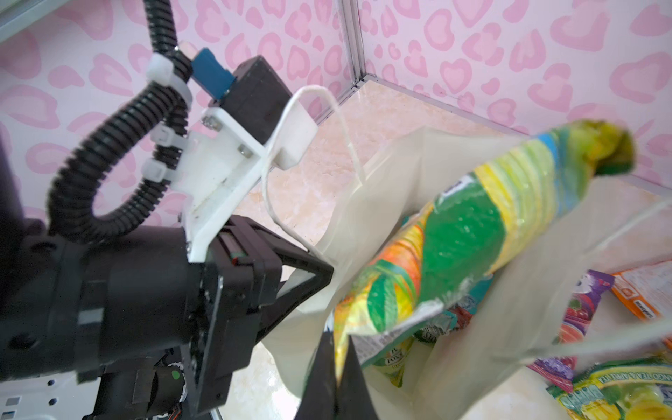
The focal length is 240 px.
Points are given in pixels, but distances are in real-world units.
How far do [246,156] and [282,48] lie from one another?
1.803 ft

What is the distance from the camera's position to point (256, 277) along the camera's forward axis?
4.13 inches

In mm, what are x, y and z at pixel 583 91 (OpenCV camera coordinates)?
(405, -180, 379)

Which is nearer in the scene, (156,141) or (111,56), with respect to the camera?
(156,141)

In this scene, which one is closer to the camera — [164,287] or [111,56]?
[164,287]

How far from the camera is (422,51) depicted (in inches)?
21.24

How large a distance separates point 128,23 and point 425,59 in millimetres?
573

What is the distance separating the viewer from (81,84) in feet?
1.245

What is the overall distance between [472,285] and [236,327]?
0.104 metres

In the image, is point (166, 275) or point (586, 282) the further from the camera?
point (586, 282)

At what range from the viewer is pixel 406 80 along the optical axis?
0.624 m

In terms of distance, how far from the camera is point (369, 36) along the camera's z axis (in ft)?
2.042

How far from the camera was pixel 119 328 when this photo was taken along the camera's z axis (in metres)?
0.095

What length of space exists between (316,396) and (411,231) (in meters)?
0.067

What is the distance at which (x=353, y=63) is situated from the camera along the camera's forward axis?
693mm

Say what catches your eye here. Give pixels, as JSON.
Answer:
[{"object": "crinkly green-yellow candy packet", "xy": [469, 232]}]

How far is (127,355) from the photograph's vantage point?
10.0cm

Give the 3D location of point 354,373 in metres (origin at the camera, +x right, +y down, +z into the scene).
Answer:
(0.006, 0.045, 0.070)
